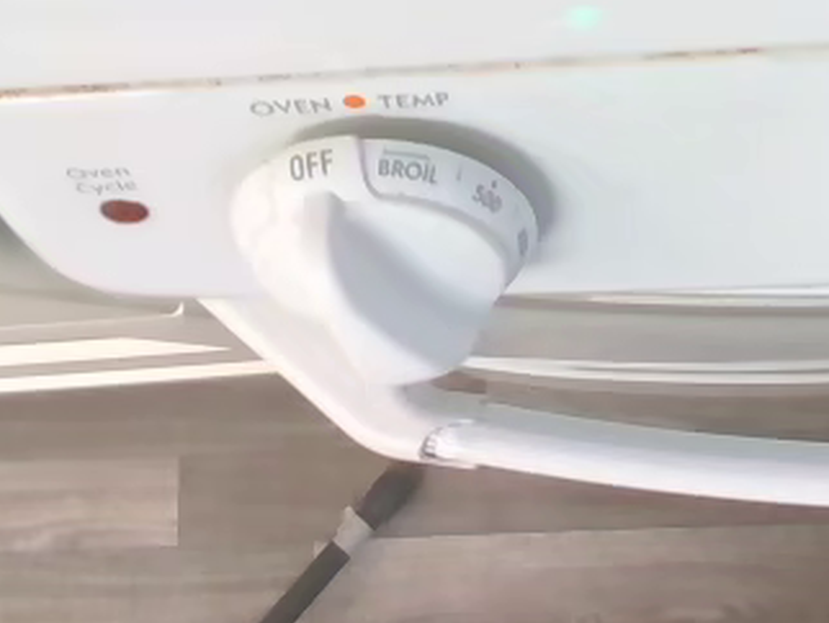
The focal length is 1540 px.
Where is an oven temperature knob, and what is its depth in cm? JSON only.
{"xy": [369, 251], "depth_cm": 29.4}
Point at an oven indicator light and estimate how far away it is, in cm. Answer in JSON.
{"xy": [127, 207], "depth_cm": 31.9}
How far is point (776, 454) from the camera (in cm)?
39.3
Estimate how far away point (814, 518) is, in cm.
115.6
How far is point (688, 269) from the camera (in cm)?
34.7
